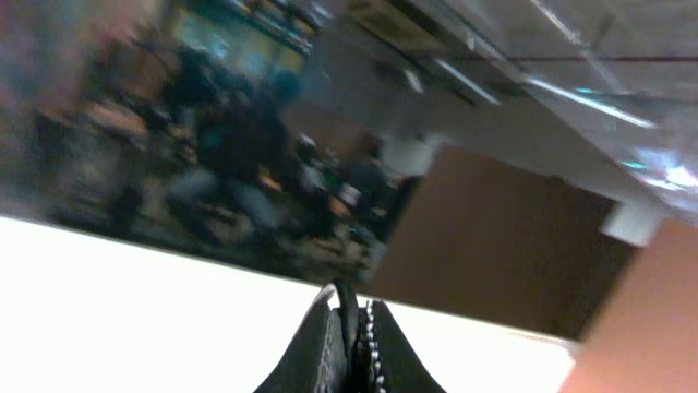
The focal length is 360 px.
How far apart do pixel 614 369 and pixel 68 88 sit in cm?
225.2

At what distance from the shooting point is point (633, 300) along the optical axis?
0.787 m

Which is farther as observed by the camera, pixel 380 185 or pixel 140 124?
pixel 380 185

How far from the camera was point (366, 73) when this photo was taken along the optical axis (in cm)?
195.4

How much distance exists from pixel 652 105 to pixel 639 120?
7.53 inches

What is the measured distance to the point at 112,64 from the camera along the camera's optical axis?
164.2 cm

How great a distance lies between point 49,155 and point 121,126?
34.3 centimetres

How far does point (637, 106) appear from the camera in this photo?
2650mm

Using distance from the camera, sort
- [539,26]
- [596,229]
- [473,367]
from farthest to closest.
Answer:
1. [539,26]
2. [596,229]
3. [473,367]

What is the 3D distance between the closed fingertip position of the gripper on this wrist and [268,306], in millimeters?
458

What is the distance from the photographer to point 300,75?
1.863 m

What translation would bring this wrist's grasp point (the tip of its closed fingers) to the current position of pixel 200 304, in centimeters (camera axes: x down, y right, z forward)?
(10.6, -19.7, 36.6)

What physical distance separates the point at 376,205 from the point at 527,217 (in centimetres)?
134.6

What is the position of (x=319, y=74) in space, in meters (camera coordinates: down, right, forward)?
(-0.654, -0.175, 1.897)

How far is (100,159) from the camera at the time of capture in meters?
1.718

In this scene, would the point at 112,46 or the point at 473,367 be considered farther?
the point at 112,46

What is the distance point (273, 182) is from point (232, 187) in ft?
0.704

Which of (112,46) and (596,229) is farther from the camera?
(112,46)

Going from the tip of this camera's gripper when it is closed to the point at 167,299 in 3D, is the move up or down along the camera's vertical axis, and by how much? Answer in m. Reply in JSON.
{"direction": "down", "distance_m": 0.094}

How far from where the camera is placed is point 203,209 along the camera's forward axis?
187.8cm

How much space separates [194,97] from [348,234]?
42.74 inches

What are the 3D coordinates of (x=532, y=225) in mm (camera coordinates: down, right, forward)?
(62, 397, 773)

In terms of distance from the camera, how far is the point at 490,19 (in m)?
2.581

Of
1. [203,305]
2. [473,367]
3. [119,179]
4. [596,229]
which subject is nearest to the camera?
[203,305]

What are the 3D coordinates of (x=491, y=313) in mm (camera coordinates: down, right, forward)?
(265, 316, 799)

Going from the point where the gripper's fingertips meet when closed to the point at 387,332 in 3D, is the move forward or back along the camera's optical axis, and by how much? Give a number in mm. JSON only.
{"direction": "back", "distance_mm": 20}

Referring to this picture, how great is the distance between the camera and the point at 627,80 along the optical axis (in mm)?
2509
